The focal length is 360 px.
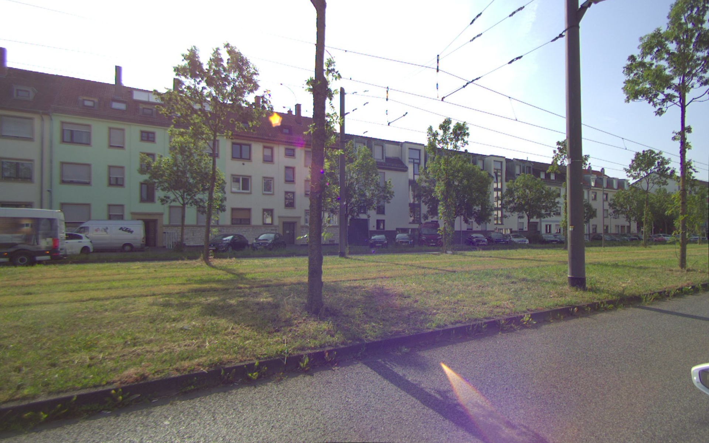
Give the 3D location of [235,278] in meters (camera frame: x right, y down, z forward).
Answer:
(-3.04, 1.32, 9.11)

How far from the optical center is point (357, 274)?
9.91 meters

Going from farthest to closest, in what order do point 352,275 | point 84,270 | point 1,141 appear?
1. point 1,141
2. point 84,270
3. point 352,275

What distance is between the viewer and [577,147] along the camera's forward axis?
26.7 ft

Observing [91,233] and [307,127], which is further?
[91,233]

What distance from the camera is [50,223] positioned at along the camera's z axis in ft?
53.5

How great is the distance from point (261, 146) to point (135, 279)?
1169 inches

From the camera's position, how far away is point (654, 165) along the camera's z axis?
3435cm

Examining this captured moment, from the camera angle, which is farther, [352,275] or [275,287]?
[352,275]

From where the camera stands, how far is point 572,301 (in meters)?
6.52

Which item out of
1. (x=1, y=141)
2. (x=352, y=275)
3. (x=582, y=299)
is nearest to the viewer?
(x=582, y=299)

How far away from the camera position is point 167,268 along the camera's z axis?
11812 millimetres

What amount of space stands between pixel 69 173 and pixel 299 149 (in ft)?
65.5

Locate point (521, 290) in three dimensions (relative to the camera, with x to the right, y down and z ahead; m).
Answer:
(3.27, 1.26, 7.22)

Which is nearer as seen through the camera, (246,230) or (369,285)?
(369,285)

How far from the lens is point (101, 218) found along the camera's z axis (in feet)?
91.0

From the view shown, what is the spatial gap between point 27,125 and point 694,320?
38.9m

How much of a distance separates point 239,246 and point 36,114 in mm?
19651

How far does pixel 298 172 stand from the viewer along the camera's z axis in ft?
128

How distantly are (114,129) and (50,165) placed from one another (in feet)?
17.5

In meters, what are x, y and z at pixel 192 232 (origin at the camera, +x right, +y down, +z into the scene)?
(-15.26, 0.74, 33.66)

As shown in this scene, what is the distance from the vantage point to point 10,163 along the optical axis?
27.8m

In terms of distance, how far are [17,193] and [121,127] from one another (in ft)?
28.6
